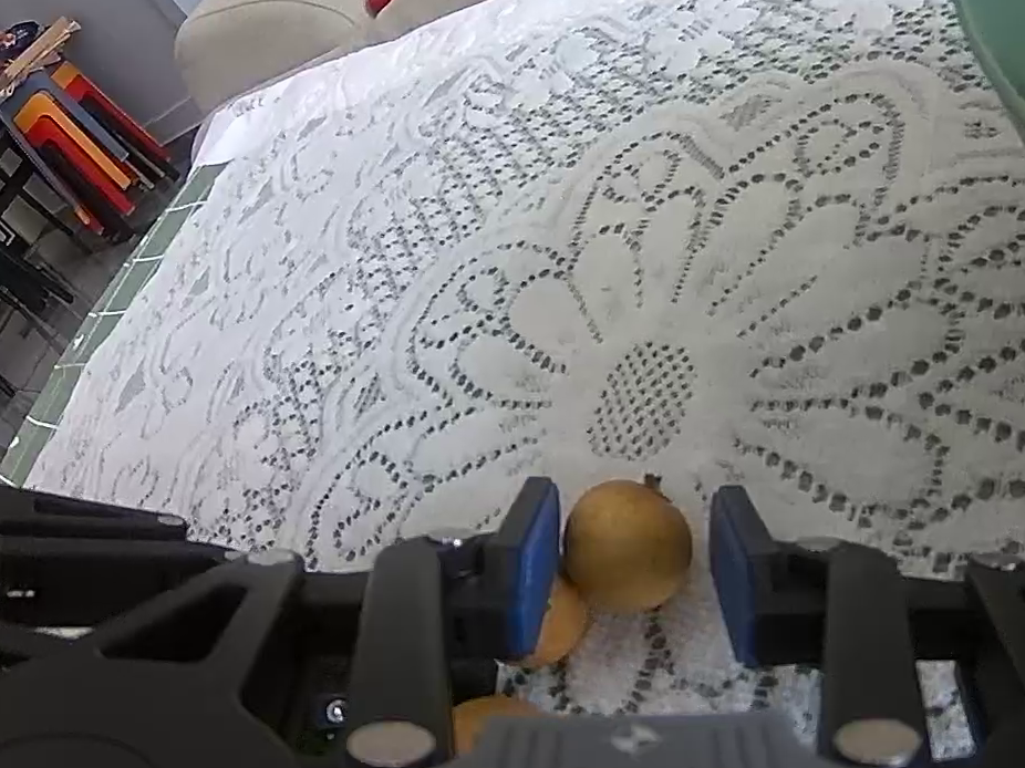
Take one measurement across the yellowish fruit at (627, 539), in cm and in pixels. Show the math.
Real size: about 2.5 cm
Edges: (624, 481), (632, 612)
Size in the image = sqrt((632 - 624)^2 + (612 - 481)^2) = 131 px
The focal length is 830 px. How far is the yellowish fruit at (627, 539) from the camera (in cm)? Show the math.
Depth = focal length * real size / size in the image = 830 * 2.5 / 131 = 15.8 cm
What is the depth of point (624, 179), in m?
0.278
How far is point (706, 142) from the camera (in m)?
0.266
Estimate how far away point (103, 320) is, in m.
0.515
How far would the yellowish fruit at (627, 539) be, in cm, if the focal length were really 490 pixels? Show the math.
Depth = focal length * real size / size in the image = 490 * 2.5 / 131 = 9.4 cm
